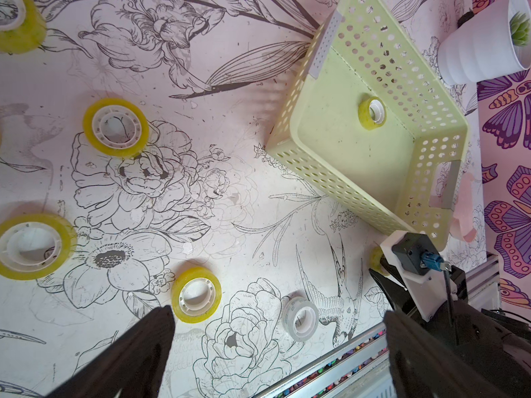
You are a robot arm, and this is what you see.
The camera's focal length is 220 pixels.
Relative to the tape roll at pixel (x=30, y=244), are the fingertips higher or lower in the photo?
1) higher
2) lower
2) lower
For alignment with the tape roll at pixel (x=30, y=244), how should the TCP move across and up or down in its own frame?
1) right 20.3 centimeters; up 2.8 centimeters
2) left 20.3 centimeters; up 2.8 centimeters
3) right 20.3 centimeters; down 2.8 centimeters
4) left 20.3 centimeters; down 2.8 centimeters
4) left 20.3 centimeters; down 2.8 centimeters
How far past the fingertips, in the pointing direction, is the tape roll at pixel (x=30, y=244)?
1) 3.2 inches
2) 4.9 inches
1) 3.2 inches
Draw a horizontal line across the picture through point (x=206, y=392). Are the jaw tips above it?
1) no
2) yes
2) yes
